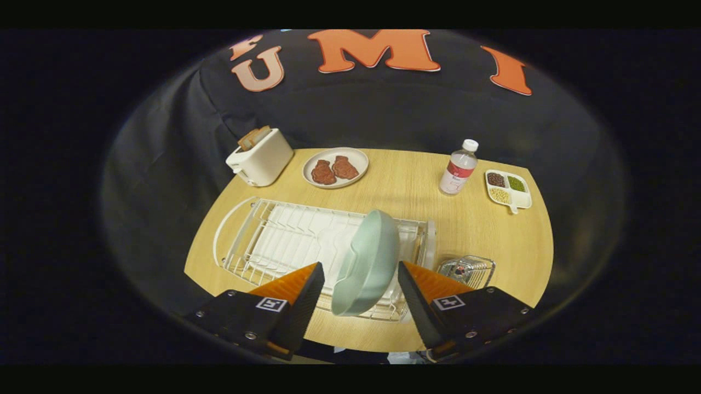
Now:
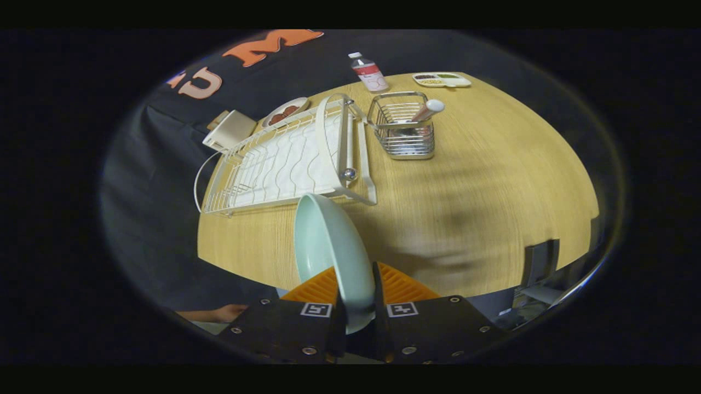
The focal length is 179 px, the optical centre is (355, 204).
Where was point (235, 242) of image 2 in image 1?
hidden
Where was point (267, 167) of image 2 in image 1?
[304, 247]
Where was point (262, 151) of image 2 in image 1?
[295, 216]
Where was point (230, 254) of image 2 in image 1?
hidden
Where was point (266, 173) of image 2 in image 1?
[302, 255]
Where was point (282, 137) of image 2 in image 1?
[328, 212]
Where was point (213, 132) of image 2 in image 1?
[245, 156]
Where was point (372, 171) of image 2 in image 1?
hidden
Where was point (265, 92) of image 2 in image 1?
[320, 124]
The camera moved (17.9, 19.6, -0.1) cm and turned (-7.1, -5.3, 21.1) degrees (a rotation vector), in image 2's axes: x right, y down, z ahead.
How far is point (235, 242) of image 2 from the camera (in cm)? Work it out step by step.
Match in image 1: hidden, so can't triangulate
Estimated depth ≈ 37.2 cm
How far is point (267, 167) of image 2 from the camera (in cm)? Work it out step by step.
Match in image 1: (304, 247)
Lens distortion: too large to triangulate
Estimated depth ≈ 40.3 cm
